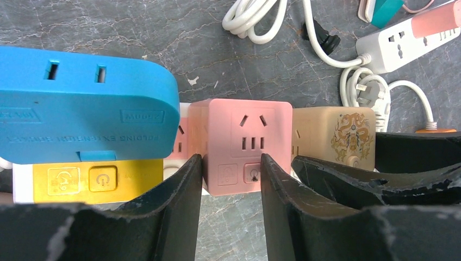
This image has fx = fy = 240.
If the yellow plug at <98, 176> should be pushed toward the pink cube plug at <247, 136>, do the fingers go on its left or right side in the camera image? Left.
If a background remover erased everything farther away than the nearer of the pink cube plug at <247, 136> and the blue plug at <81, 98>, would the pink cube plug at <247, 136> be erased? Yes.
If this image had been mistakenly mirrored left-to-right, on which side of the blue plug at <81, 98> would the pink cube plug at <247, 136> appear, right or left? Left.
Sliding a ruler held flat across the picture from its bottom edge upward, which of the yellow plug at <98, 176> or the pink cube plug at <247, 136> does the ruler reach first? The yellow plug.
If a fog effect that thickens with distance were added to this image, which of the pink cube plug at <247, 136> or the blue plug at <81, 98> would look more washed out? The pink cube plug.
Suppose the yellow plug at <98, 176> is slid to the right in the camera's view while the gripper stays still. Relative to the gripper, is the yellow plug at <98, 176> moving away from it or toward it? Toward it.
